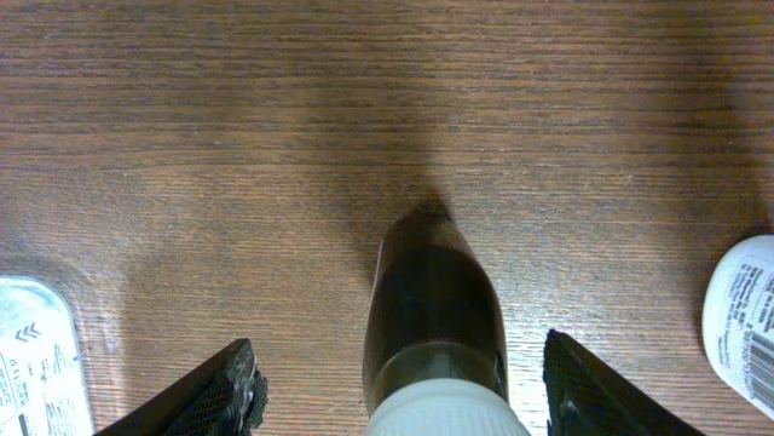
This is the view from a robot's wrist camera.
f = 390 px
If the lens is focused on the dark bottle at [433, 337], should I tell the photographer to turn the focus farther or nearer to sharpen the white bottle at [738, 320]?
farther
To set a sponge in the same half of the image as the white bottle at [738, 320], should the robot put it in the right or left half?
right
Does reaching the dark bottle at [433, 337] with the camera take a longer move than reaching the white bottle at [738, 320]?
no
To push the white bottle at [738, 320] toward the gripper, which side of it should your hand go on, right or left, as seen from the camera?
right
